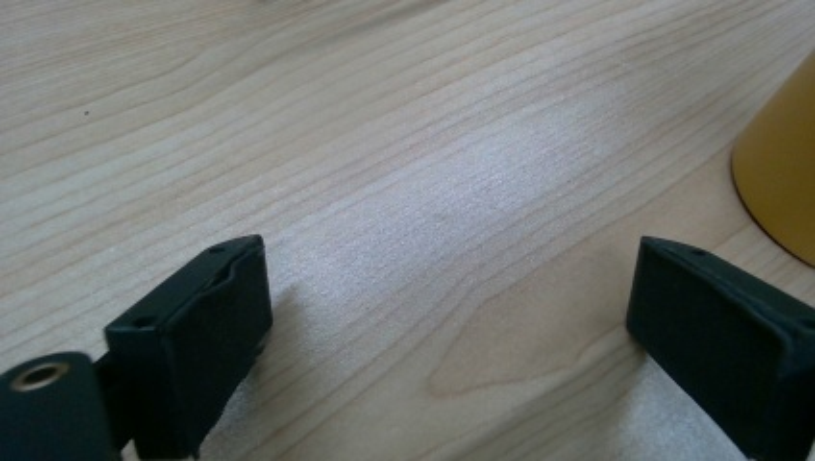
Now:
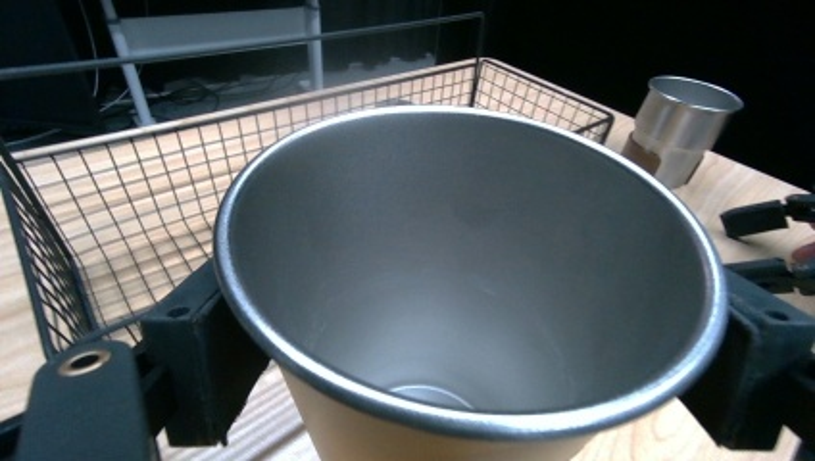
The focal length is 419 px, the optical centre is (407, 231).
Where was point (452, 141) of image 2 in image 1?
out of view
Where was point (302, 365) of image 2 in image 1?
out of view
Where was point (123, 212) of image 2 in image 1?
out of view
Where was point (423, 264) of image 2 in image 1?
out of view
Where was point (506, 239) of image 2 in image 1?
out of view
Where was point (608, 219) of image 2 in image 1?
out of view
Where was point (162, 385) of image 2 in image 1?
on the gripper
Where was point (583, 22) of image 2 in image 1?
out of view
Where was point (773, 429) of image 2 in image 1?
on the gripper
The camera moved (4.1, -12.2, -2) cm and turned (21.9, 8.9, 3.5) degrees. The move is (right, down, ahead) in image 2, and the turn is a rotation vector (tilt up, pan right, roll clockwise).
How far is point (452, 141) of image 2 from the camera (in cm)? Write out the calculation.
Match in image 1: out of view, so can't triangulate
Depth ≈ 9.8 cm
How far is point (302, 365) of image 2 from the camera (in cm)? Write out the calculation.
Match in image 1: out of view, so can't triangulate
Depth ≈ 4.6 cm
